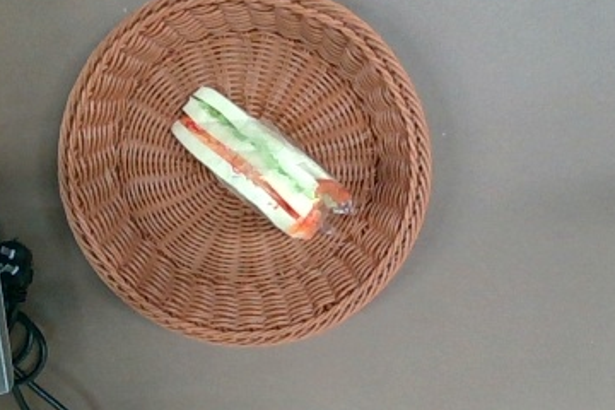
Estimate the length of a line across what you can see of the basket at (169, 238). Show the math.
Real size ≈ 28.8 cm
Edge pixels: (69, 103), (420, 220)
Size in the image = √((420 − 69)² + (220 − 103)²) = 370 px
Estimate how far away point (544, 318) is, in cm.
59.8
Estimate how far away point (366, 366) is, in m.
0.622
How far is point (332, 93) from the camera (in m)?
0.538
